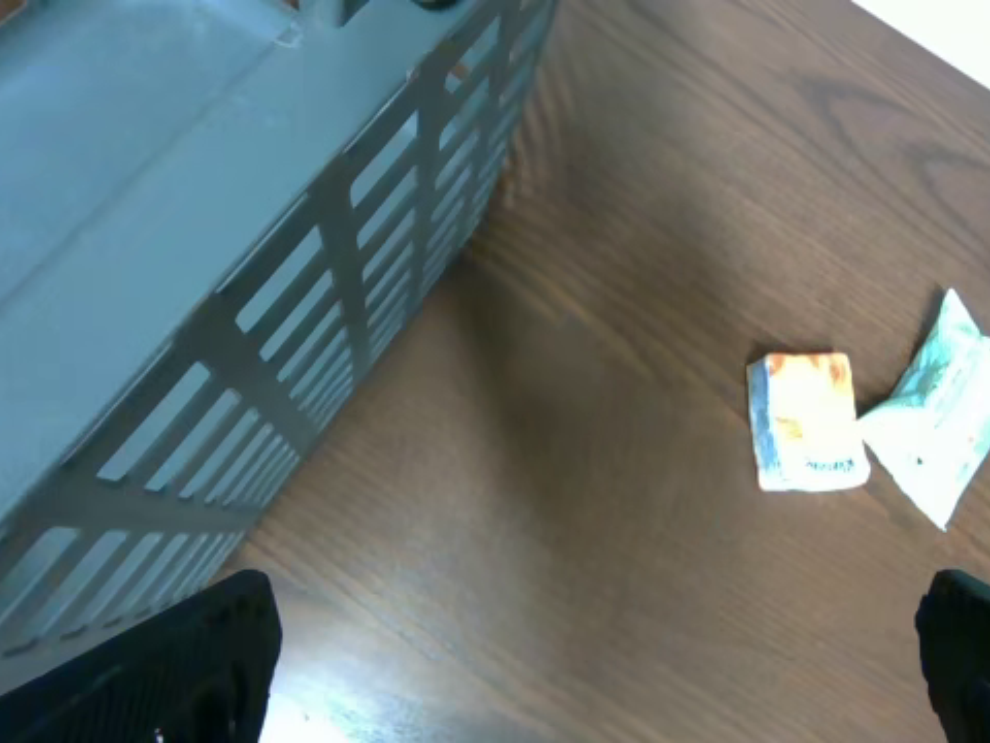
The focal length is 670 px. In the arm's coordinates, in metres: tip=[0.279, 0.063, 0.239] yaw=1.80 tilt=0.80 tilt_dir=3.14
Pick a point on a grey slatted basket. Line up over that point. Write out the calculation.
Grey slatted basket: at (273, 331)
Going straight down, the gripper lands at: (467, 596)
Error right in the picture ≈ -0.063 m
Error up in the picture ≈ 0.061 m
Picture right, in the arm's axes = (cos(yaw), sin(yaw)) = (cos(1.80), sin(1.80)) = (-0.227, 0.974)
Picture up, in the arm's axes = (-sin(yaw), cos(yaw)) = (-0.974, -0.227)
Move = error right × picture right + error up × picture up = -0.063 × (-0.227, 0.974) + 0.061 × (-0.974, -0.227) = (-0.045, -0.075) m
Goal = tip + move = (0.279, 0.063) + (-0.045, -0.075) = (0.234, -0.012) m
Length of the move = √((-0.045)² + (-0.075)²) = 0.087 m
Lined up to begin with (within 0.02 m)? 0.087 ≥ 0.02, so no
